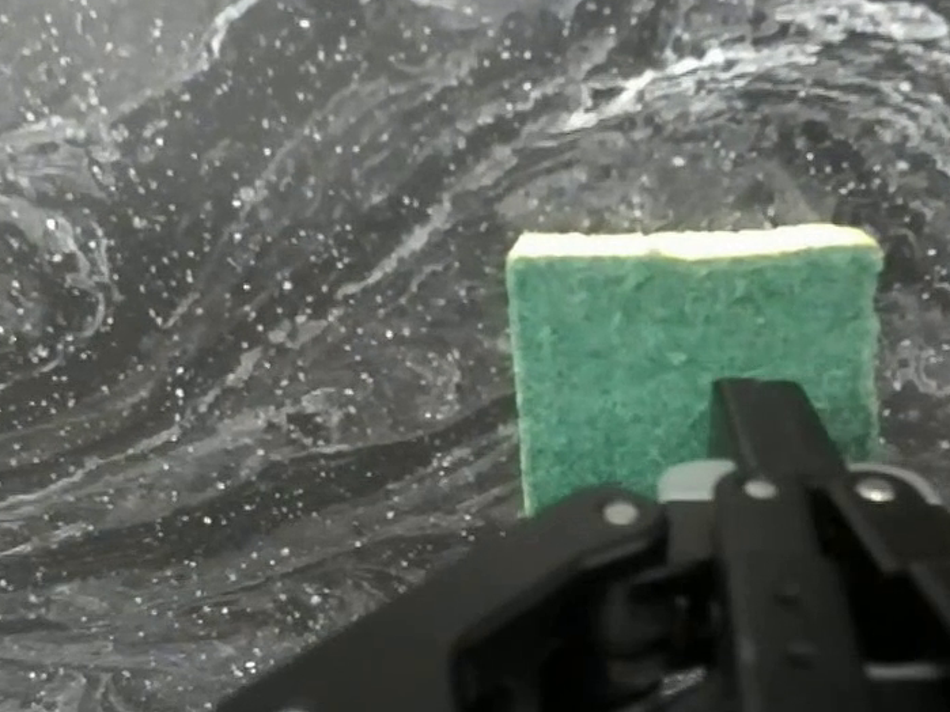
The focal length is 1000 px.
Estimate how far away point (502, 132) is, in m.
0.194
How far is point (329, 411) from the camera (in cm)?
22.0
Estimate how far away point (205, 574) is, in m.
0.238
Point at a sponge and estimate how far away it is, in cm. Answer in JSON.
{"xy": [651, 313], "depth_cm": 17.9}
